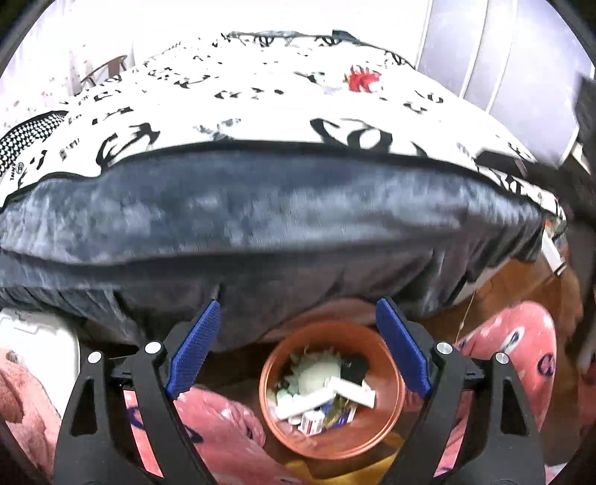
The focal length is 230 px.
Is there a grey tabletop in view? no
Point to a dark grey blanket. x=261, y=224
